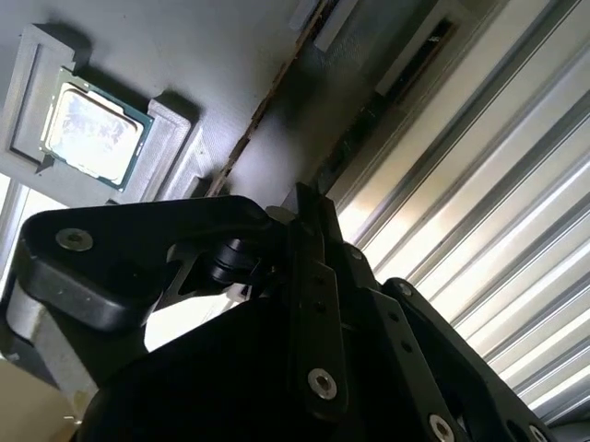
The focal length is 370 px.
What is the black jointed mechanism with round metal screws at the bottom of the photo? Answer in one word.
Gripper

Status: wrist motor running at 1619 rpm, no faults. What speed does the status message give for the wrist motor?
1619 rpm

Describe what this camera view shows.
A black gripper with metal screws fills the lower part of the view. At the upper left, a computer chip with a shiny metal top sits in a grey holder on a grey surface. On the right is a ridged, metallic-looking panel catching bright light.

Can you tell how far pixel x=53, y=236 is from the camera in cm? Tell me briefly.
Maybe 7.1 centimeters.

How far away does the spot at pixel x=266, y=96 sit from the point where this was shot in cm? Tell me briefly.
Somewhere near 14.6 centimeters.

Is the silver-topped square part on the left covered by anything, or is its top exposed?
Its top is exposed, with nothing covering it.

